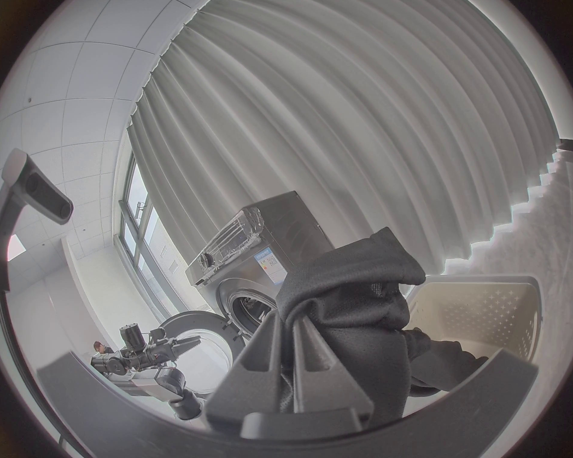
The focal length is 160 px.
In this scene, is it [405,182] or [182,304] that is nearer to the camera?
[405,182]

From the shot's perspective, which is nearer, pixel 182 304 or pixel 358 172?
pixel 358 172

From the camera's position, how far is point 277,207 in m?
0.554

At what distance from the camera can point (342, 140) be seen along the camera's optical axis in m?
0.687

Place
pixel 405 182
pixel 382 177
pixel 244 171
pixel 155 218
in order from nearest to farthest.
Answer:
1. pixel 405 182
2. pixel 382 177
3. pixel 244 171
4. pixel 155 218

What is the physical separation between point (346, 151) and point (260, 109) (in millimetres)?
540

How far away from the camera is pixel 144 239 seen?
2200 mm

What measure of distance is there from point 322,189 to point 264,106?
572 mm

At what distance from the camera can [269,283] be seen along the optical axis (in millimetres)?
472

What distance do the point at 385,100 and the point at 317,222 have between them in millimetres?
670

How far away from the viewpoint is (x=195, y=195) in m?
1.041

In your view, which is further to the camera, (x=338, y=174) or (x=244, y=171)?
(x=244, y=171)

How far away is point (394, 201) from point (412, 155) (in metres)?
0.240

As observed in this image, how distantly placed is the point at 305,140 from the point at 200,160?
0.731m

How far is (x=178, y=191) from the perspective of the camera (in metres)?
1.090

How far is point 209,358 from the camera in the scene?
515 mm

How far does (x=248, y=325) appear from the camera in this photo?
685 millimetres

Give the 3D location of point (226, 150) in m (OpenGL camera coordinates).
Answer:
(-0.363, 0.477, -0.860)

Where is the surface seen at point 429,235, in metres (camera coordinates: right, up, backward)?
(0.700, -0.034, -0.599)

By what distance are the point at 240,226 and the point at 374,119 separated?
73.9cm

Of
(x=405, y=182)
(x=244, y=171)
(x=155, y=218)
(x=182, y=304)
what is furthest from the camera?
(x=182, y=304)

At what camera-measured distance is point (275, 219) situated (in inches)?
19.96

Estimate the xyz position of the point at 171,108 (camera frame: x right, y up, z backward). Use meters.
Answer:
(-0.947, 0.994, -0.893)
